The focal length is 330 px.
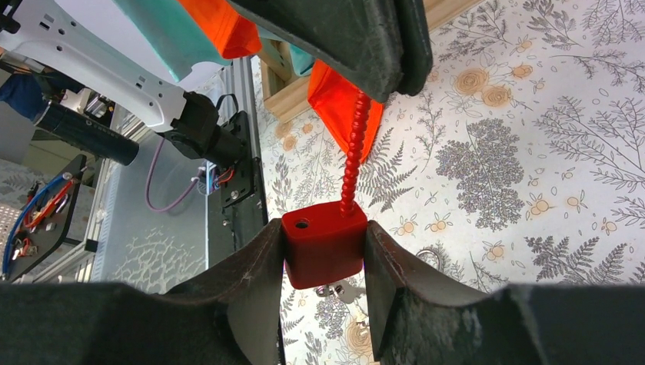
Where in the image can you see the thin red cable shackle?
[353, 155]

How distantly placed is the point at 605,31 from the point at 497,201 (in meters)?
0.215

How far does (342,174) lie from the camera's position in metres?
0.461

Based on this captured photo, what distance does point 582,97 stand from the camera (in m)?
0.330

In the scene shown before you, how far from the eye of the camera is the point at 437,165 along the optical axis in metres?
0.390

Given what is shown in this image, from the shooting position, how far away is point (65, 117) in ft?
2.472

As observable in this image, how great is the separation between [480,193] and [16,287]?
1.220 ft

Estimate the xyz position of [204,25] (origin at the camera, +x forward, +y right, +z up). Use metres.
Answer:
(0.354, -0.126, 0.166)

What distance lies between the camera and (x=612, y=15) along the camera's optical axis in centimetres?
34.6

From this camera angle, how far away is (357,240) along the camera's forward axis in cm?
13.7

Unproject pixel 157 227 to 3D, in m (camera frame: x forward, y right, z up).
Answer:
(0.674, -0.335, -0.092)

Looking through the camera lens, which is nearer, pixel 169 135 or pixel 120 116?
pixel 169 135

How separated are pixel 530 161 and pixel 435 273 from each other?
311 millimetres

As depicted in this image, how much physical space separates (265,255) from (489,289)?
0.283 m

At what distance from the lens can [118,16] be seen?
668 millimetres

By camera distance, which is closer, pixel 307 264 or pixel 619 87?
pixel 307 264

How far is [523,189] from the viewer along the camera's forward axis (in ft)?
1.070

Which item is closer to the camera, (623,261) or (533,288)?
(533,288)
